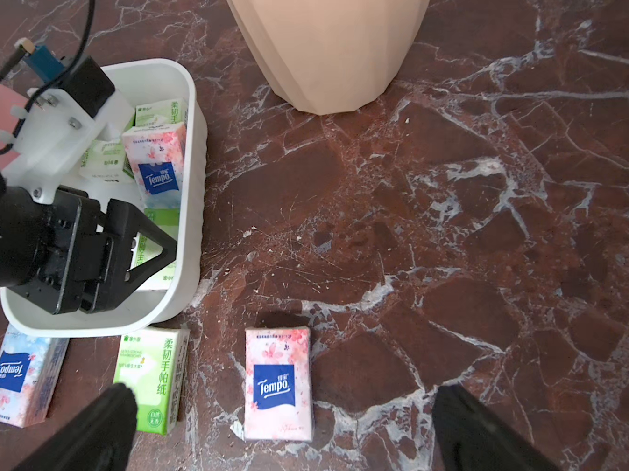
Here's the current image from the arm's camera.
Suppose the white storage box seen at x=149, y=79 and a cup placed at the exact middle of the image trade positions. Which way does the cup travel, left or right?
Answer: left
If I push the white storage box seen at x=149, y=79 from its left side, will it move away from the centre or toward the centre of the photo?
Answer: toward the centre
